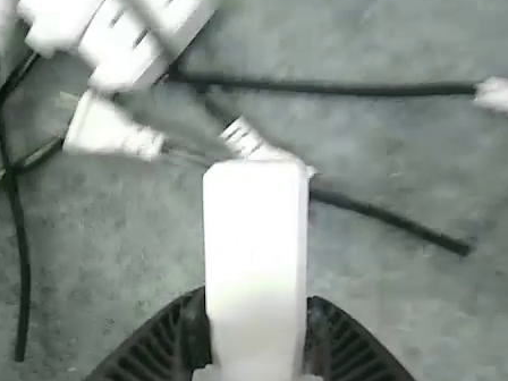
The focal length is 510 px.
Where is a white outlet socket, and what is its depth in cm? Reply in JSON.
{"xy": [256, 268], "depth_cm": 11.9}
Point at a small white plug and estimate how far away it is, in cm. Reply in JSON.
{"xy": [246, 137], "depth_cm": 21.7}
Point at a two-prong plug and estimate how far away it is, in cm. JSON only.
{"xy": [102, 129], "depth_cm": 21.5}
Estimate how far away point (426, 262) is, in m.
0.214
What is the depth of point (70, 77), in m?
0.230
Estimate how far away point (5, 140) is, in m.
0.234
